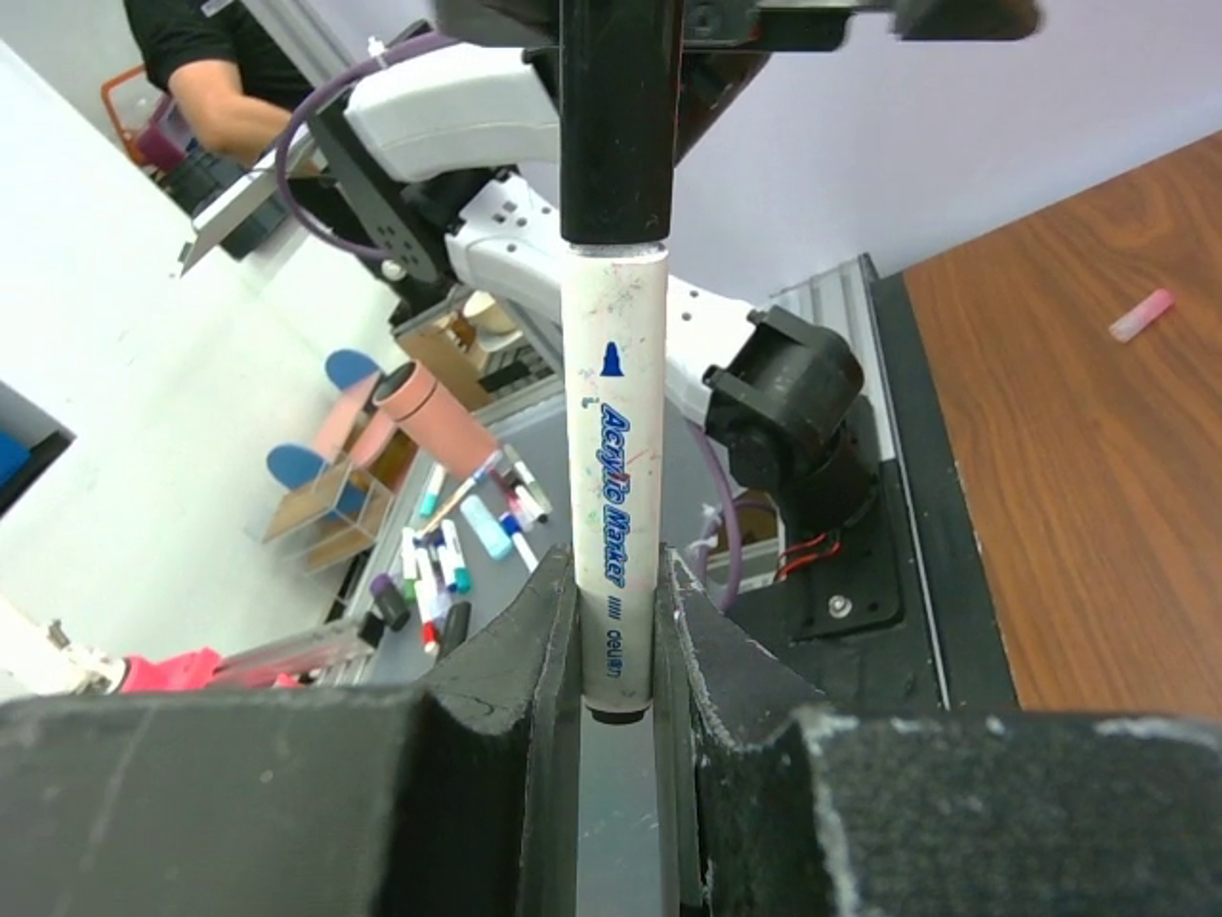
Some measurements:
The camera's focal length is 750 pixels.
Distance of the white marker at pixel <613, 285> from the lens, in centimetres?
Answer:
8.8
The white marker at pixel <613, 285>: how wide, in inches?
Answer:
0.5
